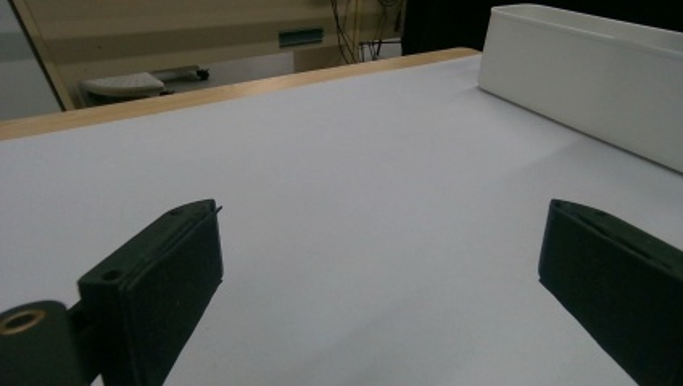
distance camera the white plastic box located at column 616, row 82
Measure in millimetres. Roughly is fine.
327 mm
